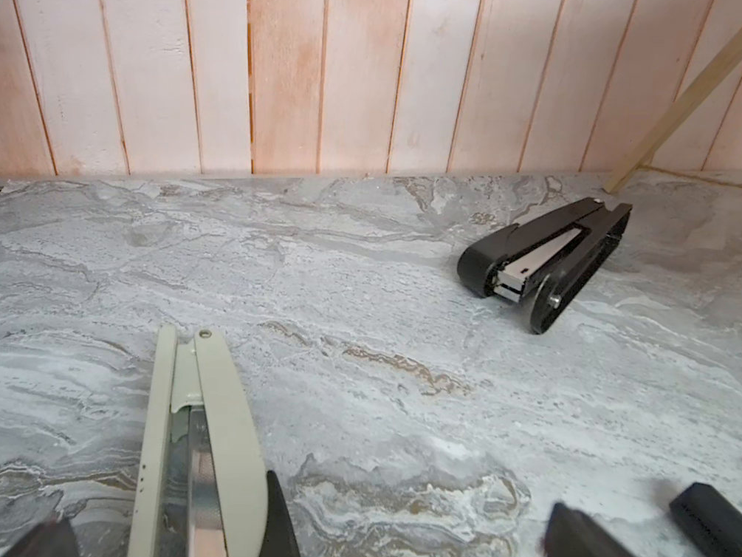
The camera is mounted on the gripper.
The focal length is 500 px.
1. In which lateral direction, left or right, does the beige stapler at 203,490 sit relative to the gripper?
Should be left.
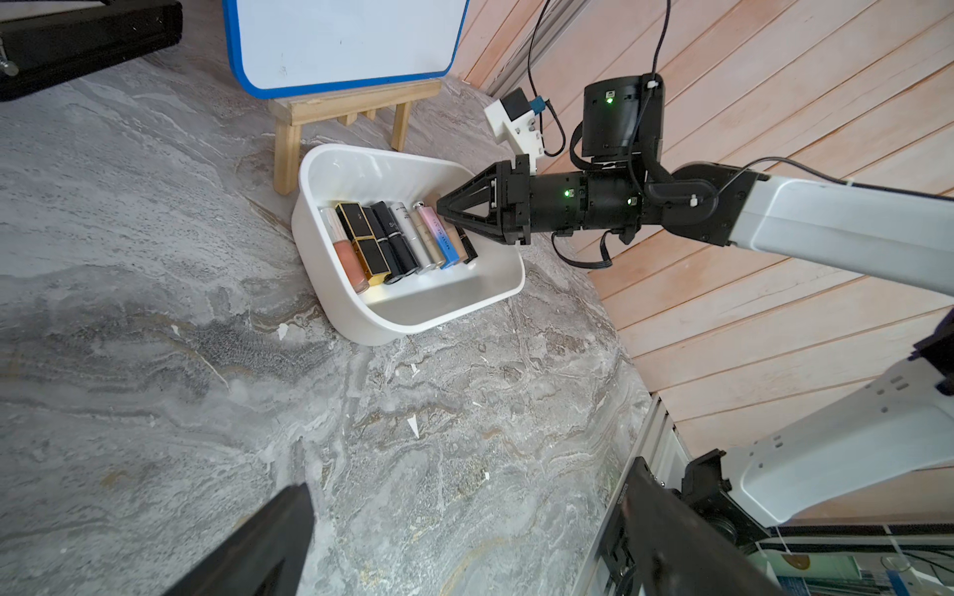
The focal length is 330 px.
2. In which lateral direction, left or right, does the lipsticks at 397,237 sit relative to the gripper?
Should be left.
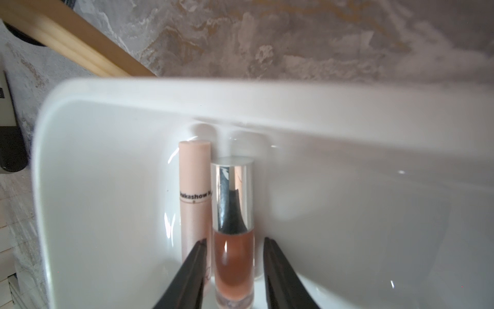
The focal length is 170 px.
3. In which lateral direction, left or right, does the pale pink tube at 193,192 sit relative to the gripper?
Should be left.
